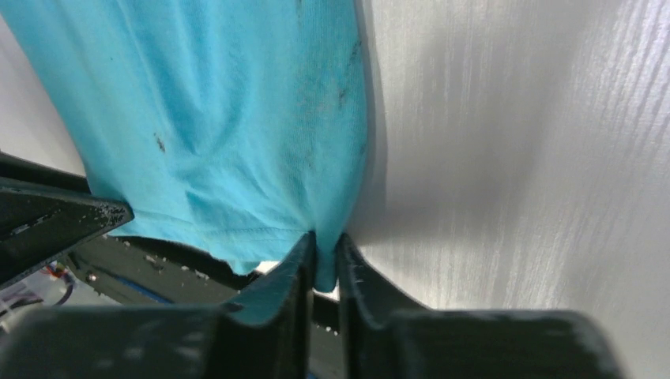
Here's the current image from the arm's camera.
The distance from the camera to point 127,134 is 185 mm.
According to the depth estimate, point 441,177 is 108 mm from the camera.
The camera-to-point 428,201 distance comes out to 115 mm.
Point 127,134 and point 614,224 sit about 214 mm from each other.
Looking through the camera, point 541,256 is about 106 mm away.
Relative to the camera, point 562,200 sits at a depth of 93 mm.
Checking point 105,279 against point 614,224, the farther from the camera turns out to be point 105,279.
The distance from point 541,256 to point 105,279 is 400 mm.
